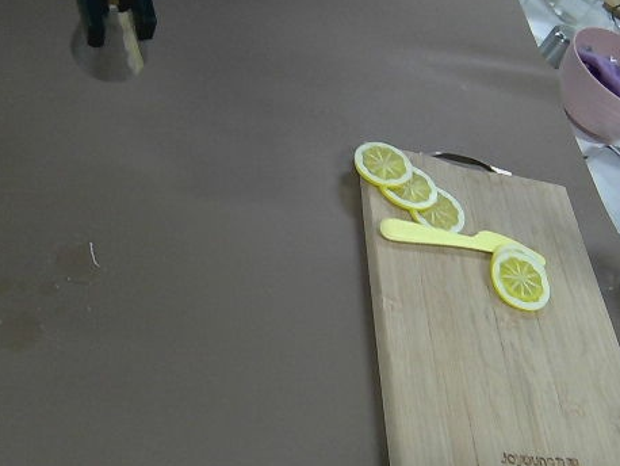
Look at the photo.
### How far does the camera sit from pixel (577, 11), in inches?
Looks like 47.1 in.

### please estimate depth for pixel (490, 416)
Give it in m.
About 0.481 m.

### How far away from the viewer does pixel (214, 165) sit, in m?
Depth: 0.562 m.

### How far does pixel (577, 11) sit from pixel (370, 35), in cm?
~62.8 cm

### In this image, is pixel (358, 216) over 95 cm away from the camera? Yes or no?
No

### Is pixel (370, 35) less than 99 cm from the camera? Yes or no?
Yes

